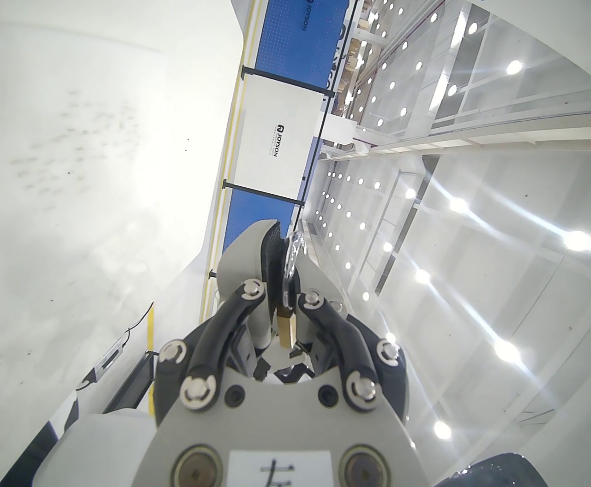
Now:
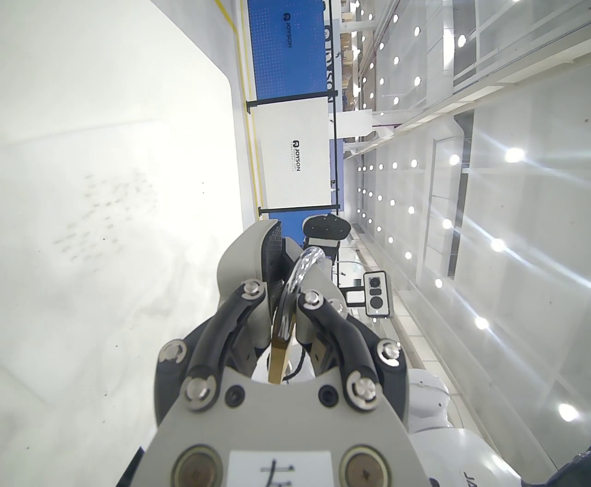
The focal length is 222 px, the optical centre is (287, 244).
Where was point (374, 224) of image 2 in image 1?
[327, 229]
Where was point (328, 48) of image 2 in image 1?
[338, 46]
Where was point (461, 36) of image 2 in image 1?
[454, 86]
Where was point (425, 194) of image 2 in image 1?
[378, 216]
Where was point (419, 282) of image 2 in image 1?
[350, 291]
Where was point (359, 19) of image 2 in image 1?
[373, 32]
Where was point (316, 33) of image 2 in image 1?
[330, 27]
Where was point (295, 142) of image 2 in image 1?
[280, 127]
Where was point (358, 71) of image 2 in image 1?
[356, 81]
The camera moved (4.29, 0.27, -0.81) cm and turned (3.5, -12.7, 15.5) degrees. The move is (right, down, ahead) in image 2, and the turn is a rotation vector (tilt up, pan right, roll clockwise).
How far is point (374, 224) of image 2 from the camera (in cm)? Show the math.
Match in image 1: (327, 229)
Lens distortion: small
Corrected for the turn = (327, 229) rotated by (-3.5, 12.7, -15.5) degrees = (376, 224)
Parallax in x = 376 − 374 = 2 px, too small to triangulate
Depth by eye ≈ 718.3 cm
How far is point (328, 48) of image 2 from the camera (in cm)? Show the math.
Match in image 1: (338, 46)
Lens distortion: too large to triangulate
Depth by eye ≈ 269.4 cm
